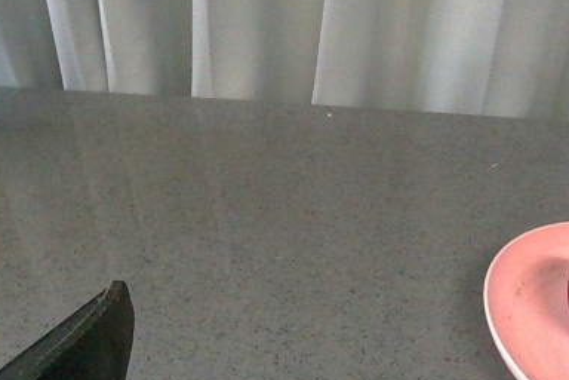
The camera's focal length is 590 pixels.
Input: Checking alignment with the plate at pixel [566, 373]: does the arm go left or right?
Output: right
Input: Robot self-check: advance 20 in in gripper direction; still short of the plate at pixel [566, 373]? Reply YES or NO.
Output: NO
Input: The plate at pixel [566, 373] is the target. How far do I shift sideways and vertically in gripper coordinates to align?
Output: 6.2 in right, 9.0 in down
